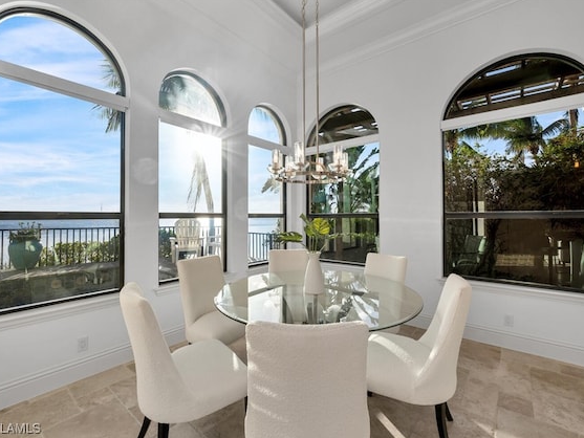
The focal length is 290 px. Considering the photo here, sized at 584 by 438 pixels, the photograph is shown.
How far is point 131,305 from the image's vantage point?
1311 millimetres

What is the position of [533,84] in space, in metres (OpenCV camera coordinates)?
(2.43, -1.36, 2.78)

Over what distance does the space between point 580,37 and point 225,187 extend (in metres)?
3.84

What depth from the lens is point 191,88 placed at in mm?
3402

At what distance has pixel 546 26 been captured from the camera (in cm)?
260

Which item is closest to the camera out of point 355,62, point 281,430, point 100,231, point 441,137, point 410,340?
point 281,430

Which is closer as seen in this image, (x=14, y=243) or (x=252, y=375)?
(x=252, y=375)

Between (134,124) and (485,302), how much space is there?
3.97 metres

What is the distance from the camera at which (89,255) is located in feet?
8.68

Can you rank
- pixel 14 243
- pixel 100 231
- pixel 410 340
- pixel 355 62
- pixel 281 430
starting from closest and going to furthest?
pixel 281 430 → pixel 410 340 → pixel 14 243 → pixel 100 231 → pixel 355 62

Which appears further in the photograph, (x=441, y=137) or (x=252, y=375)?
(x=441, y=137)

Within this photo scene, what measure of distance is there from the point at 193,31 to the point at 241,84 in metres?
0.76

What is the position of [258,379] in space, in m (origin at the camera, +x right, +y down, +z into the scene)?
(-0.12, 0.60, 1.08)

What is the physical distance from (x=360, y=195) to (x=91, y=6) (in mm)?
3399

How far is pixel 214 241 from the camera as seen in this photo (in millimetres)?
3635

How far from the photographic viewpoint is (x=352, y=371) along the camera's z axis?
103cm

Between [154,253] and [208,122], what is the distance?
1.66 meters

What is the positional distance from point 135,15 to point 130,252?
7.43 feet

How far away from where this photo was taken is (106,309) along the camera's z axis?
8.64 ft

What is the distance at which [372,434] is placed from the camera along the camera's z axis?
1710 millimetres

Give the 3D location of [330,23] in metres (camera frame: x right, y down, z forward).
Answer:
(0.46, -2.28, 3.32)

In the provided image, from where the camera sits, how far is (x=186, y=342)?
3142mm
